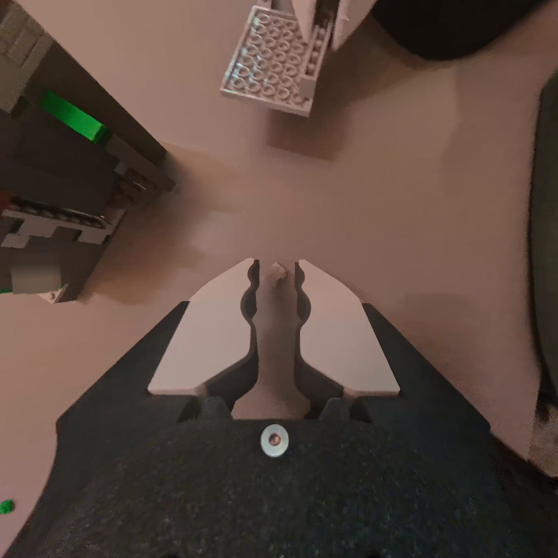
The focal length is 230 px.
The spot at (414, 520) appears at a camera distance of 4 cm.
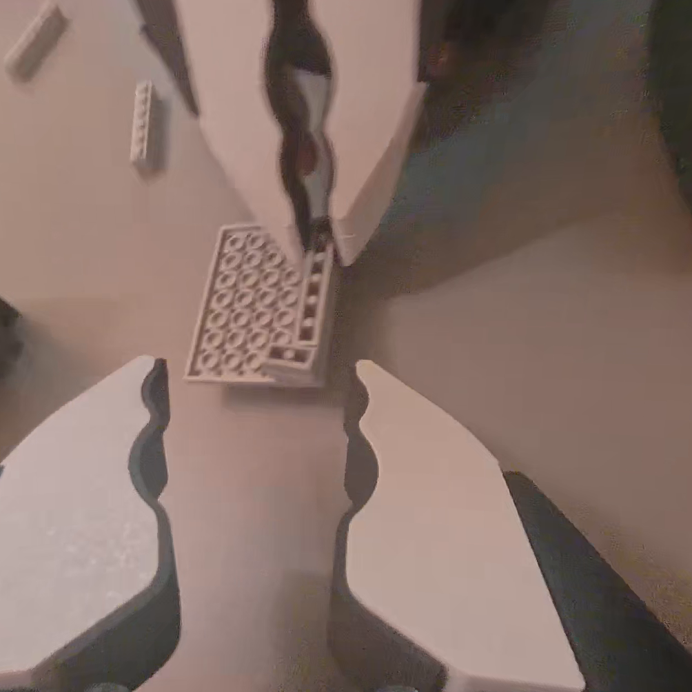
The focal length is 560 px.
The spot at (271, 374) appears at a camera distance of 18 cm.
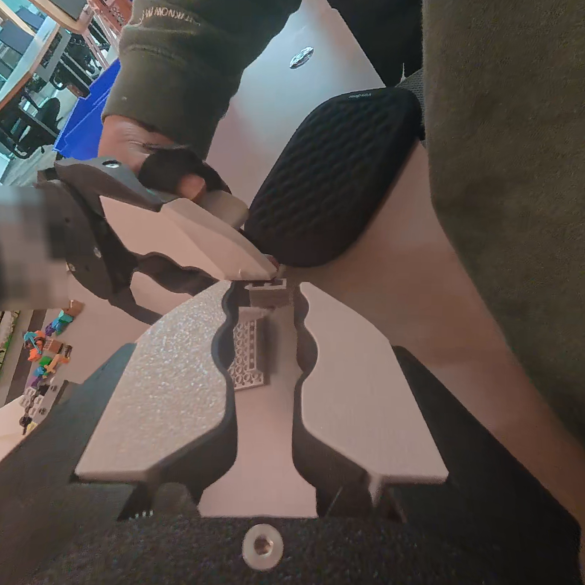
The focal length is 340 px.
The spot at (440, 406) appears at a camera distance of 8 cm.
